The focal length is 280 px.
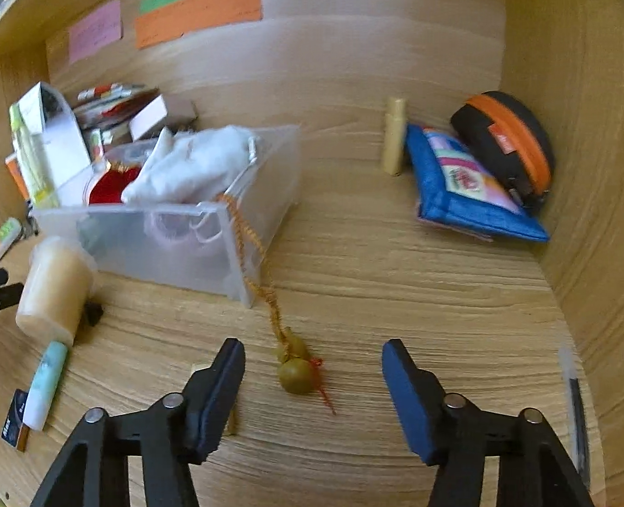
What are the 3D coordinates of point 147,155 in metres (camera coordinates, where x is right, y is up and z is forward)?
(-0.207, 0.129, 0.303)

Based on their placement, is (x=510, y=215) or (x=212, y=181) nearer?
(x=212, y=181)

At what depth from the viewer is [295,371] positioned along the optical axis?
0.132 metres

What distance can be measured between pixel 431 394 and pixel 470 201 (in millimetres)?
176

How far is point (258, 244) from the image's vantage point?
194 mm

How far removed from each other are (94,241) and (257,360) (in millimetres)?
170

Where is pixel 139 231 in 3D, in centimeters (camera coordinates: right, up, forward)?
(-11.4, 1.7, 16.4)

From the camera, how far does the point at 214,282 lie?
184 millimetres

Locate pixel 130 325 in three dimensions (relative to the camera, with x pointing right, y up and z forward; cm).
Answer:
(-13.3, -5.0, 17.2)

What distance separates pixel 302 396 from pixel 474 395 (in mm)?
100

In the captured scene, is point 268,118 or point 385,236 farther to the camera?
point 268,118

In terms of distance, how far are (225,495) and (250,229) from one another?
0.508ft

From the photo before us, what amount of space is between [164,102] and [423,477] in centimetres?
44.4

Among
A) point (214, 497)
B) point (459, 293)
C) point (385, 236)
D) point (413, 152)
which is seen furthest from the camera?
point (413, 152)

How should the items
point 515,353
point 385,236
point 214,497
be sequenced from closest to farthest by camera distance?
point 214,497 < point 515,353 < point 385,236

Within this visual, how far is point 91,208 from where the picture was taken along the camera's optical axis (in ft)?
0.522

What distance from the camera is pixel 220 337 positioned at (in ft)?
0.550

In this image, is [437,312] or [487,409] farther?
[437,312]

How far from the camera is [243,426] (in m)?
0.123

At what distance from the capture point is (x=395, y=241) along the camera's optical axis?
0.242 metres

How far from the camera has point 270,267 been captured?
21.8 centimetres

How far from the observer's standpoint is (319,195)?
1.011 ft

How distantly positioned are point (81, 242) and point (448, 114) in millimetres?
444
